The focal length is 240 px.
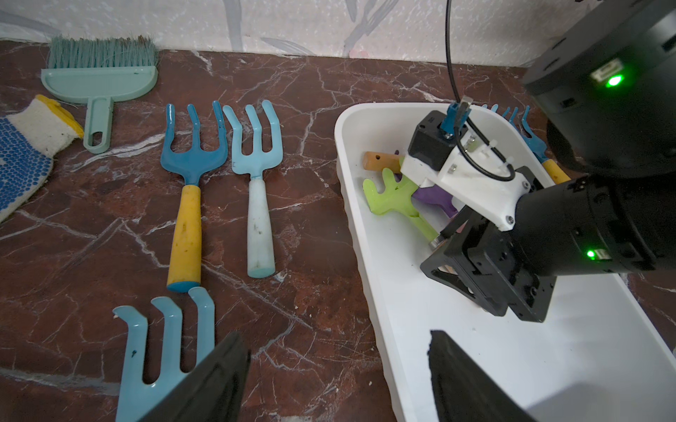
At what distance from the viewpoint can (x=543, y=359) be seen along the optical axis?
0.815 ft

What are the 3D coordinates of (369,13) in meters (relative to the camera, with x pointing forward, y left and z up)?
(0.427, -0.059, 0.332)

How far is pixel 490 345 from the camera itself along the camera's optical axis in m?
0.24

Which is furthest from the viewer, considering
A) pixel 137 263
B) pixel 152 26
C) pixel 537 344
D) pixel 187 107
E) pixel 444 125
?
pixel 152 26

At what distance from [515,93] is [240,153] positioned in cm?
55.9

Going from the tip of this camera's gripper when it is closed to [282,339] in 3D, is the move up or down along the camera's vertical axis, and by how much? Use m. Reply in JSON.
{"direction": "down", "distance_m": 0.060}

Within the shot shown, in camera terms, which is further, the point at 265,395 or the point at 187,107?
the point at 187,107

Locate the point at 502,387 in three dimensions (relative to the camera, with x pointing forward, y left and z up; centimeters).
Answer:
(22.9, -16.1, -16.2)

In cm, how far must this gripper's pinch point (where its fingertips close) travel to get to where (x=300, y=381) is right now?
14.3

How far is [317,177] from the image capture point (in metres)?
0.31

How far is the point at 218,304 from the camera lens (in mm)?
219

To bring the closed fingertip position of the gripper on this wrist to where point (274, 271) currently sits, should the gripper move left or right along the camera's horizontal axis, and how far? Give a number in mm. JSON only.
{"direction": "left", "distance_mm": 60}

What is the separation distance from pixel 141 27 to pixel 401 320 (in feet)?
1.76

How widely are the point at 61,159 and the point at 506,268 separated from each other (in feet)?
1.42

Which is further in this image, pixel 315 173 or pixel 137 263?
pixel 315 173

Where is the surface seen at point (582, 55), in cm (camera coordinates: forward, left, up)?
(9.0, -9.4, 5.5)

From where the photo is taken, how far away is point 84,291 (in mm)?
205

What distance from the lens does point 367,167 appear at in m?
0.30

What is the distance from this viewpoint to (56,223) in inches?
8.86

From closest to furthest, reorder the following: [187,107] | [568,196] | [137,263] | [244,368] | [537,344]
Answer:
[244,368] → [568,196] → [137,263] → [537,344] → [187,107]

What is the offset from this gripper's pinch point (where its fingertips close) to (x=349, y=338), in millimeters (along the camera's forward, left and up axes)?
(130, -12, -65)

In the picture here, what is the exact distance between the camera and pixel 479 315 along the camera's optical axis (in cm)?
25.7

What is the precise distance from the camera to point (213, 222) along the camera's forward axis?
0.25 metres

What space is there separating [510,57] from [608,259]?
2.101 feet

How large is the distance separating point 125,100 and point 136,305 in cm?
25.2

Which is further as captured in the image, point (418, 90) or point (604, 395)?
point (418, 90)

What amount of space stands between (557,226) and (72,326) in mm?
362
